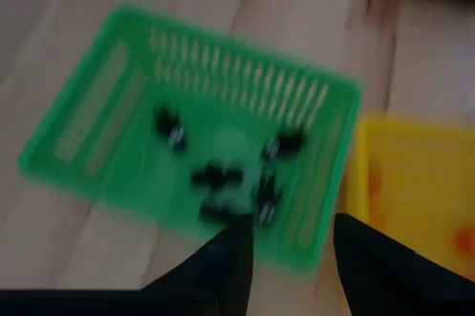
hand-frame displacement to the green tray seen at (242, 94) (centimeters) = left by 2.4; up by 3.2; forward by 11.9
tool tip to the yellow tray seen at (458, 190) along axis (centimeters) = 11.0
side offset the yellow tray seen at (458, 190) (centimeters) = right by 13.2
